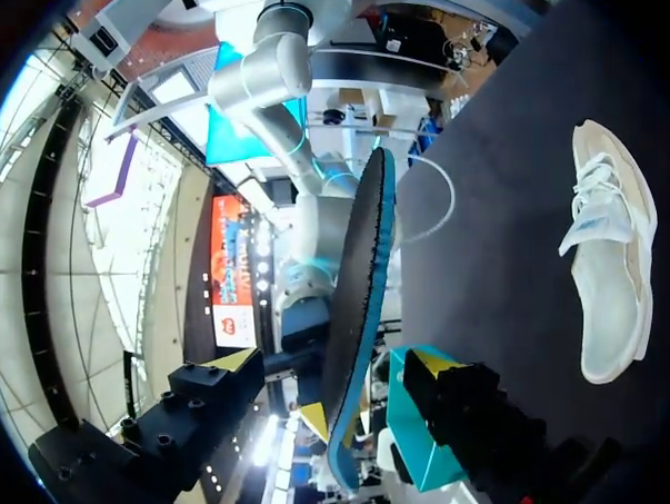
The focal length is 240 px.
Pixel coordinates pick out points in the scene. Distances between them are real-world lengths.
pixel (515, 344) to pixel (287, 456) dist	23.6 feet
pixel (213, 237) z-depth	20.4 feet
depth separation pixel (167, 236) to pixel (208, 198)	4.5 feet
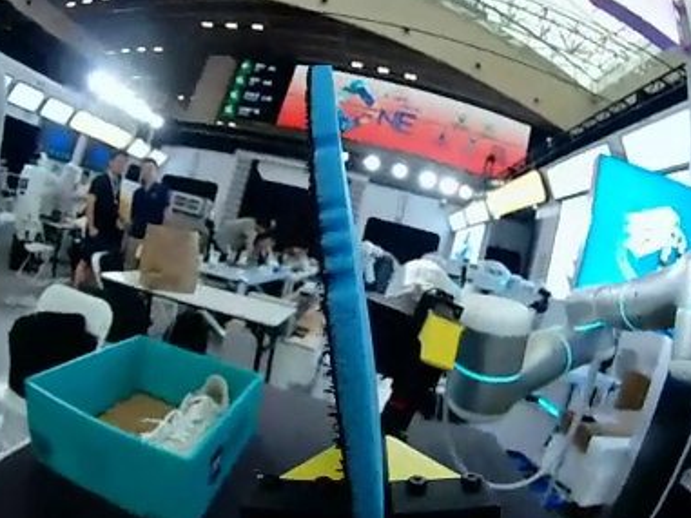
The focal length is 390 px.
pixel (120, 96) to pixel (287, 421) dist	24.5 feet
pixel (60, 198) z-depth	14.9 feet
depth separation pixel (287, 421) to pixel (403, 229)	19.5 feet
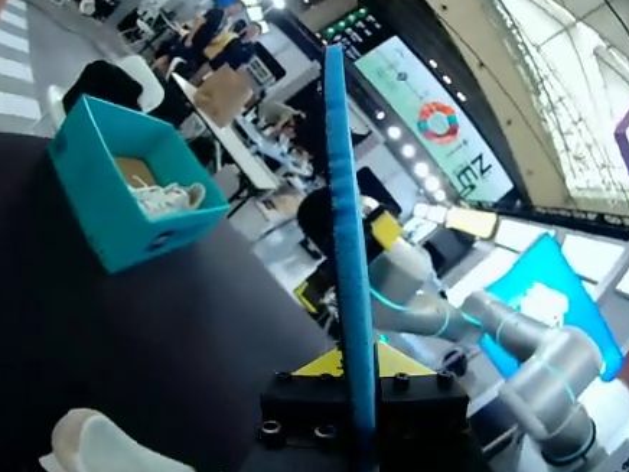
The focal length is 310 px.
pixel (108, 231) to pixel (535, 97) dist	21.2 feet
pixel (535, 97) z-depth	13.9 feet
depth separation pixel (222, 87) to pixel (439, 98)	12.8 feet
